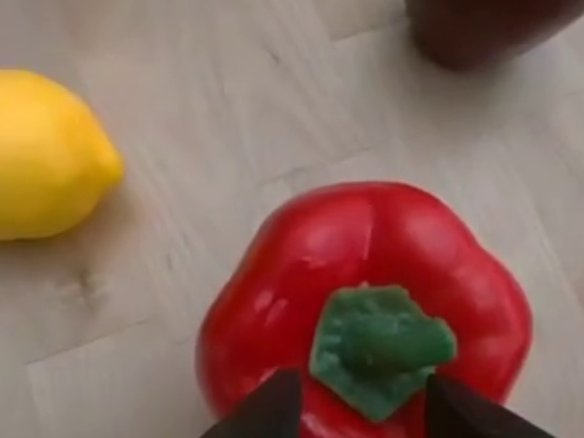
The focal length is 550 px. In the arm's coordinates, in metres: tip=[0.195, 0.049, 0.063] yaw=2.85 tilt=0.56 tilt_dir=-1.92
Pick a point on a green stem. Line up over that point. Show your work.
Green stem: at (377, 343)
Where the gripper would land: (367, 392)
Offset right in the picture ~ 0.001 m
Offset up in the picture ~ 0.010 m
Picture right, in the arm's axes = (cos(yaw), sin(yaw)) = (cos(2.85), sin(2.85)) = (-0.958, 0.287)
Picture up, in the arm's axes = (-sin(yaw), cos(yaw)) = (-0.287, -0.958)
Move = offset right * picture right + offset up * picture up = 0.001 * (-0.958, 0.287) + 0.010 * (-0.287, -0.958) = (-0.004, -0.009) m
New position = tip + move = (0.195, 0.049) + (-0.004, -0.009) = (0.191, 0.040) m
Distance to move = sqrt((-0.004)**2 + (-0.009)**2) = 0.010 m
Lined up already (within 0.02 m)? 0.010 < 0.02, so yes
